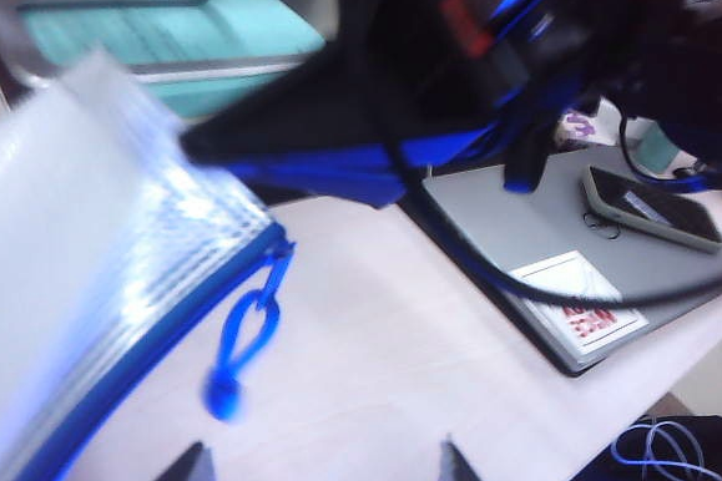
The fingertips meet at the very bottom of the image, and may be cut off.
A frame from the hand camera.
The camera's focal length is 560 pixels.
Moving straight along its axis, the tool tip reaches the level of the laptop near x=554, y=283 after 35.1 cm.
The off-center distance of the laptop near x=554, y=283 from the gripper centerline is 16.0 cm right.
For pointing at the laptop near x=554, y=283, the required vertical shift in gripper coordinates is down.
